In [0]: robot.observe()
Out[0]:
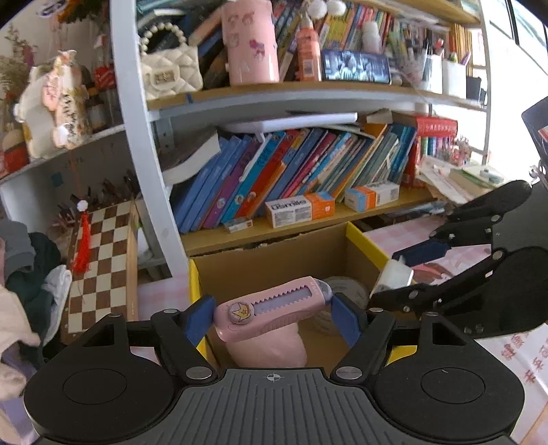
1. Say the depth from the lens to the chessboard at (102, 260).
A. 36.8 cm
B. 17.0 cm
A. 36.8 cm
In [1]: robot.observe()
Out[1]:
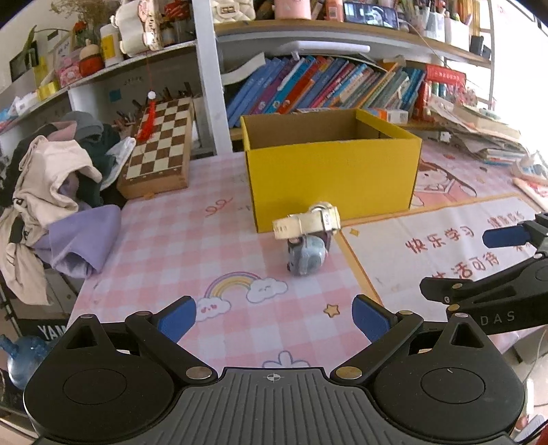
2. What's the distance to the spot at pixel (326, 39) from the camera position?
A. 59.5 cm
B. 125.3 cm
A. 59.5 cm
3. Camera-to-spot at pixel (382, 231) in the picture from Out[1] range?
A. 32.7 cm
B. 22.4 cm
A. 32.7 cm
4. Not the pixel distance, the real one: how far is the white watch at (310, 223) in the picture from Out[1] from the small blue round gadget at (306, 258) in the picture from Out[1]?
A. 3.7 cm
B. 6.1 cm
A. 3.7 cm
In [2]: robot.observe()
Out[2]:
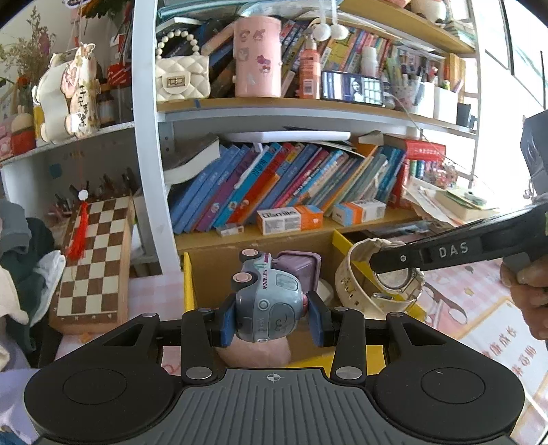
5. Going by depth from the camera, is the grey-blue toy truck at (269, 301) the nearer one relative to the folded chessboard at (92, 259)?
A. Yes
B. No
A. Yes
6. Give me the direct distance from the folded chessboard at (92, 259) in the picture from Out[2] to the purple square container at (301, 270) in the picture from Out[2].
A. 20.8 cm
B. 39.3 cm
B. 39.3 cm
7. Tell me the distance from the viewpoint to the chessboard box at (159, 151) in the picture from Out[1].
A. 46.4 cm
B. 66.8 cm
A. 46.4 cm
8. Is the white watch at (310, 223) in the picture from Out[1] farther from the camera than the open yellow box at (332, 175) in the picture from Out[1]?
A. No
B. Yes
A. No
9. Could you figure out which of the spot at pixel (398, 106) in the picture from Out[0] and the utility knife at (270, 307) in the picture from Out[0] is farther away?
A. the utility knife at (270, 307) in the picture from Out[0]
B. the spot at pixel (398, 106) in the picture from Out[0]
B. the spot at pixel (398, 106) in the picture from Out[0]
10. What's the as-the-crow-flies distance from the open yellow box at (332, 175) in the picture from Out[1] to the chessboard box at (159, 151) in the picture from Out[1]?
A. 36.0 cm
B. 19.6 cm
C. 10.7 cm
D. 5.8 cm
A. 36.0 cm
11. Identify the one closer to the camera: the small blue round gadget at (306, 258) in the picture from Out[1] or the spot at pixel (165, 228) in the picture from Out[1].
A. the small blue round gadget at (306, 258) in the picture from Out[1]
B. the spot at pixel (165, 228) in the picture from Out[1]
A. the small blue round gadget at (306, 258) in the picture from Out[1]
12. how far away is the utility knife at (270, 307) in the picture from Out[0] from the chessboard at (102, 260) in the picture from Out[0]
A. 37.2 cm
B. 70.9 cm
A. 37.2 cm
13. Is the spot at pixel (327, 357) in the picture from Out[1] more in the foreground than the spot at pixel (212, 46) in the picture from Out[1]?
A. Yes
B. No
A. Yes
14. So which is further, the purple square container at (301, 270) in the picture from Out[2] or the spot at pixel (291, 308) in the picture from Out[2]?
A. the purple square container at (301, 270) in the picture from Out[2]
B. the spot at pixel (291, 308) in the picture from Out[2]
A. the purple square container at (301, 270) in the picture from Out[2]
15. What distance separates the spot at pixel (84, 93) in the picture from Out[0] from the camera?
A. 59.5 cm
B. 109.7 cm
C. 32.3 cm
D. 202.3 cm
C. 32.3 cm
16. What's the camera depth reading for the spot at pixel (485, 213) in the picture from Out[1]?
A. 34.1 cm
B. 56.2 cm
A. 34.1 cm
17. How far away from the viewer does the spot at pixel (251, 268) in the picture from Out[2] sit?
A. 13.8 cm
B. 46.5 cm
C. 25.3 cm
A. 13.8 cm
